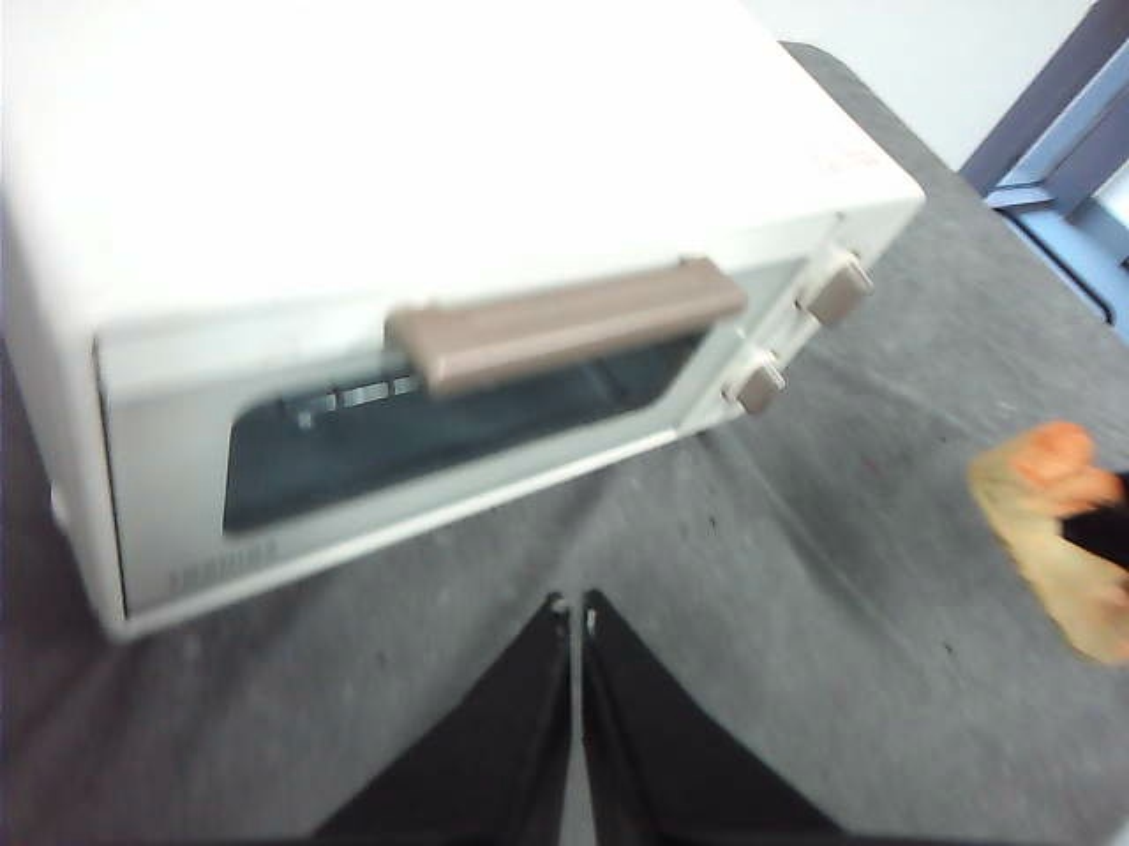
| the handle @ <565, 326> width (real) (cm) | 2.6 |
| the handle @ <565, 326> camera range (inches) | 10.0 |
